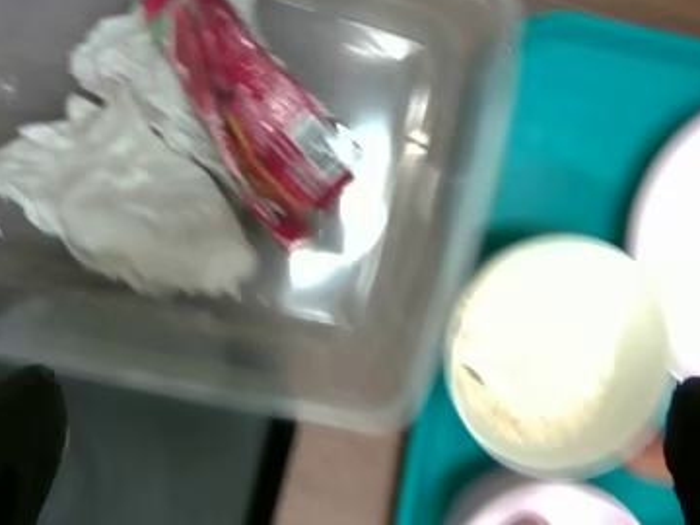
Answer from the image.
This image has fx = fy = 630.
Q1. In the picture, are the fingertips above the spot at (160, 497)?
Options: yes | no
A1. yes

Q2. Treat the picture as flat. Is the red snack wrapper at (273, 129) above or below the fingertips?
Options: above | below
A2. above

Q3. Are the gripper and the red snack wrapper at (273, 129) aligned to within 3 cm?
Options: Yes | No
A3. No

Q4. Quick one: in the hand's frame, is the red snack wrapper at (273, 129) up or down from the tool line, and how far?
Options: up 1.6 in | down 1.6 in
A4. down 1.6 in

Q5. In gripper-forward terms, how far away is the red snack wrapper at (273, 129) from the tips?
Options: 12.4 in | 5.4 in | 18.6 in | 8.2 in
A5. 8.2 in

